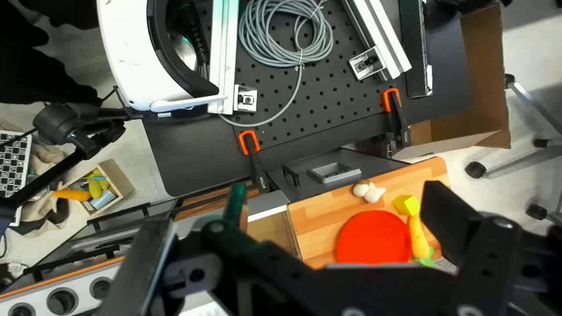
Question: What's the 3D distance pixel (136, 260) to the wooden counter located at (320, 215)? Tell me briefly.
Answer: Straight line: 0.674 metres.

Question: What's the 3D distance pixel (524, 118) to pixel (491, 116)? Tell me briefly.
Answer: Straight line: 0.632 metres.

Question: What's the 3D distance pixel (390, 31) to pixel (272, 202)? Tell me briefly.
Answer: Straight line: 0.452 metres.

